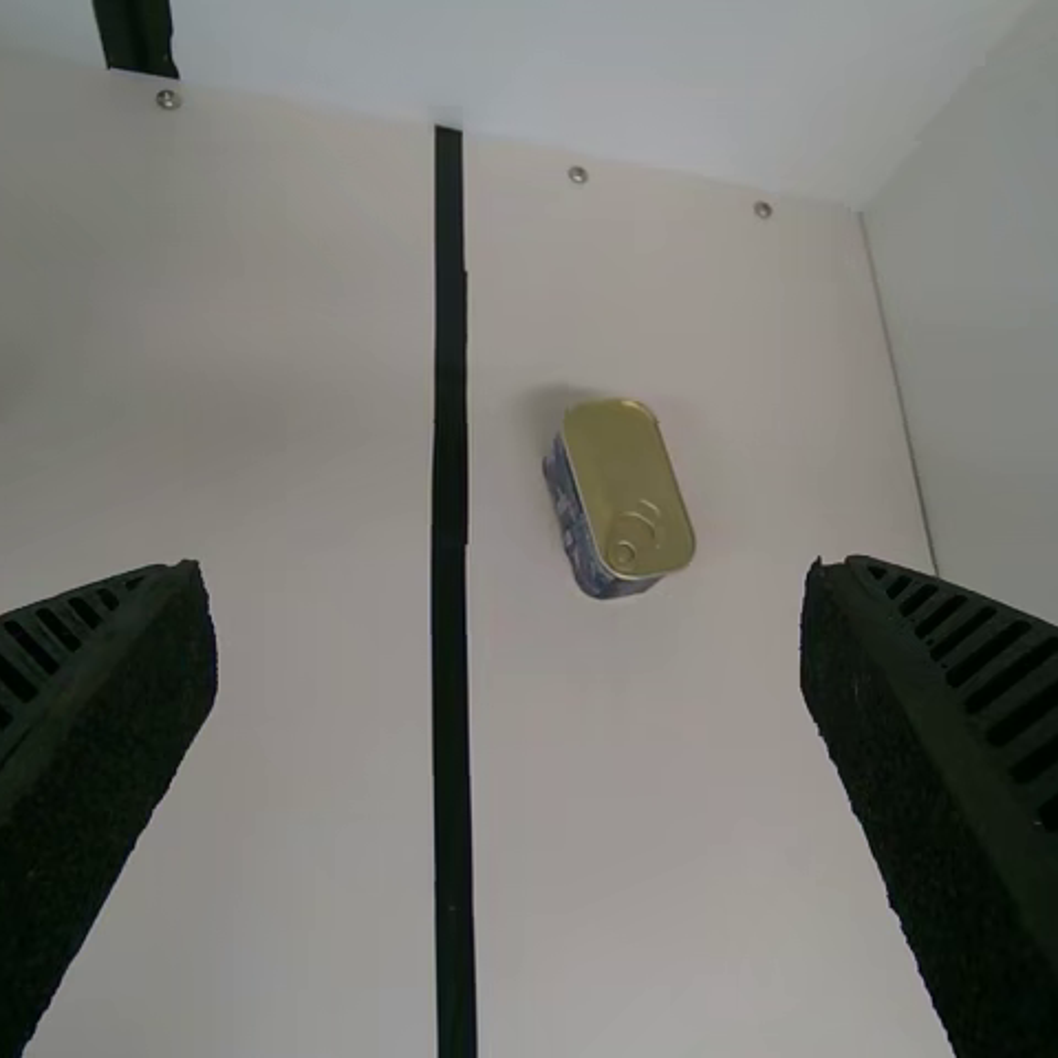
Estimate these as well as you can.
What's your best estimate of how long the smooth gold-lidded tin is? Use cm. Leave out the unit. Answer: 10
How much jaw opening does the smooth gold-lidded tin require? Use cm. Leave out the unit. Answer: 7
